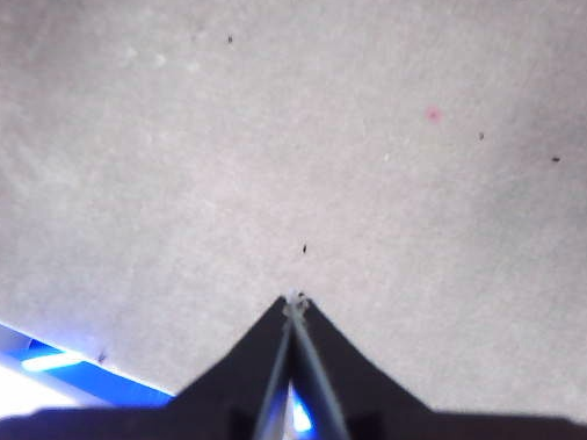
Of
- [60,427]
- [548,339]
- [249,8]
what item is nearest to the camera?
[60,427]

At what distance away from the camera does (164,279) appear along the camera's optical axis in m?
0.379

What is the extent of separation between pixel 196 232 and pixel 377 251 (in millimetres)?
131

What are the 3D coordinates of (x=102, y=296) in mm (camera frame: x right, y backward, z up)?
(-138, -381, -55)

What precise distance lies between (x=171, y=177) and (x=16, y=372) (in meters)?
0.178

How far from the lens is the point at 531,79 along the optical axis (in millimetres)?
370

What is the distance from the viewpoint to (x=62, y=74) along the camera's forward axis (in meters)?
0.393

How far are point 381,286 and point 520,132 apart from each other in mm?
146

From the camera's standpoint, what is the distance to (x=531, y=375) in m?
0.358

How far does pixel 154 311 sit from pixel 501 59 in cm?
30.7

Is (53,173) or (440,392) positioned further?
(53,173)

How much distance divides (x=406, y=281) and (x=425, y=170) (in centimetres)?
8.0

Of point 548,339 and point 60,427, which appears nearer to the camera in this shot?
point 60,427

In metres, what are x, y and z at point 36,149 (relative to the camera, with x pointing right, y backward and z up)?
(-0.191, -0.391, 0.053)

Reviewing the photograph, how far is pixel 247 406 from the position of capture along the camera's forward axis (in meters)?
0.079

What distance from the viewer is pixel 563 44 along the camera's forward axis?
1.213ft

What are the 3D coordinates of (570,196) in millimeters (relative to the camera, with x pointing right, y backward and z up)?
(192, -363, 16)

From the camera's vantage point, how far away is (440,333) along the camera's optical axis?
1.194 feet

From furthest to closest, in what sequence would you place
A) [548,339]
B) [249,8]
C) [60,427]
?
[249,8]
[548,339]
[60,427]

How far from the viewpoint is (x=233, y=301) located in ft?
1.229

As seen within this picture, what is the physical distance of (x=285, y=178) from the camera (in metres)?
0.378

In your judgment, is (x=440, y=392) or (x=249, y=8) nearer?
(x=440, y=392)
